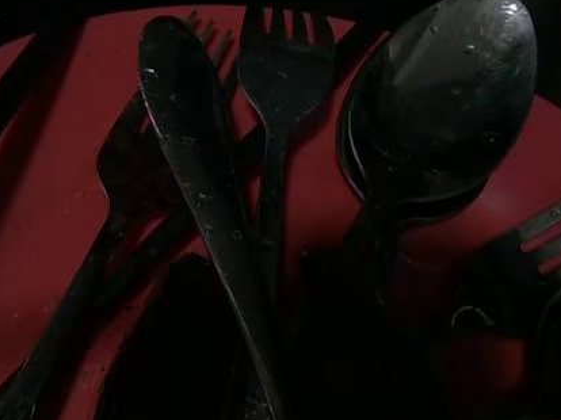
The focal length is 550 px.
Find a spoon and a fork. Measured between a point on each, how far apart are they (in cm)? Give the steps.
Spoon: pixel (439, 102), depth ≈ 12.1 cm
Fork: pixel (512, 275), depth ≈ 11.6 cm
Difference in the image plane ≈ 4.0 cm
Depth difference = 12.1 - 11.6 = 0.5 cm
Total distance = sqrt(difference in the image plane^2 + depth difference^2) = sqrt(4.0^2 + 0.5^2) = 4.0 cm
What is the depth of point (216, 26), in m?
0.14
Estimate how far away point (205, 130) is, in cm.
11.1
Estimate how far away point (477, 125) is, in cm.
11.8
